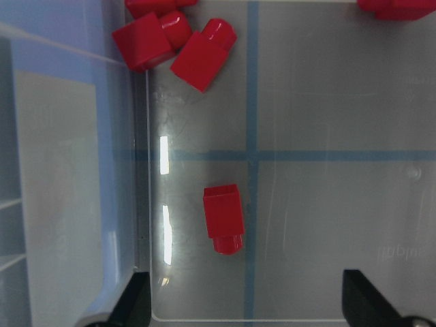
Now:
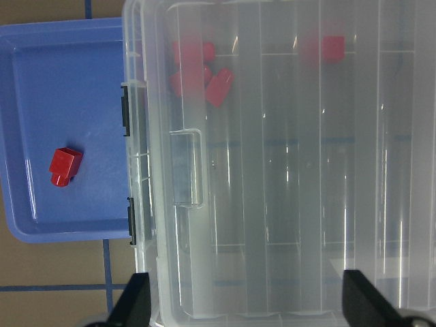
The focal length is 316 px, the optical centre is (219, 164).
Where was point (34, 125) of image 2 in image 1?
out of view
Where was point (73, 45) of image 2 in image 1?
out of view
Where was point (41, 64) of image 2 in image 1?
out of view
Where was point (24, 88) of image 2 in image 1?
out of view
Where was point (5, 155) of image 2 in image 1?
out of view
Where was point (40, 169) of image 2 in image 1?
out of view
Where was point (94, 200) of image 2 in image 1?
out of view
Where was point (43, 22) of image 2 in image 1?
out of view
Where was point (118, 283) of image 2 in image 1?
out of view
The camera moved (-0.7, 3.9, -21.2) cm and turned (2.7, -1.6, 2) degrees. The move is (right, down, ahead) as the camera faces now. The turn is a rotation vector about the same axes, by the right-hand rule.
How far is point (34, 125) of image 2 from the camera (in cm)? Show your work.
Same point in image 1: out of view, so can't triangulate
Depth ≈ 51.0 cm
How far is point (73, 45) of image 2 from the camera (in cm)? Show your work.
Same point in image 1: out of view, so can't triangulate
Depth ≈ 49.4 cm
